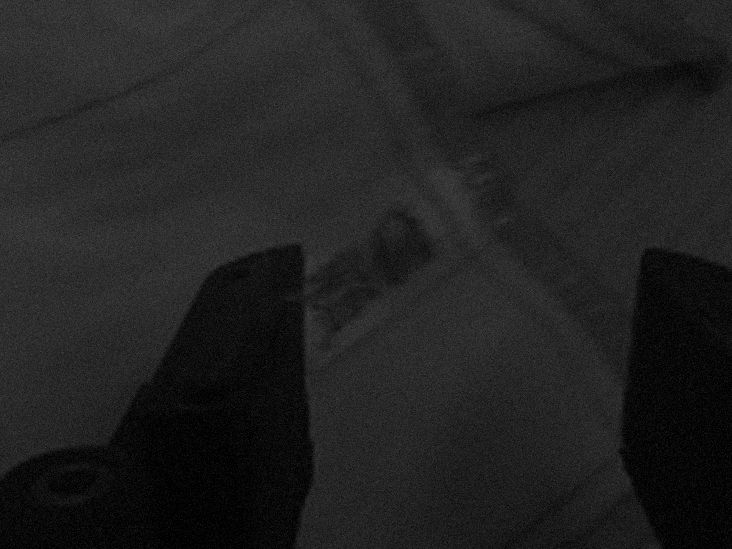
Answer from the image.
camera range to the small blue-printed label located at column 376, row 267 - 0.128 metres
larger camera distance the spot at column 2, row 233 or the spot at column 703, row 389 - the spot at column 2, row 233
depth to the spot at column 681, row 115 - 0.150 metres
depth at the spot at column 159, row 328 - 0.121 metres
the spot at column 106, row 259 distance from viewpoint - 0.121 metres
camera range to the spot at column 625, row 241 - 0.137 metres
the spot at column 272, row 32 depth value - 0.132 metres
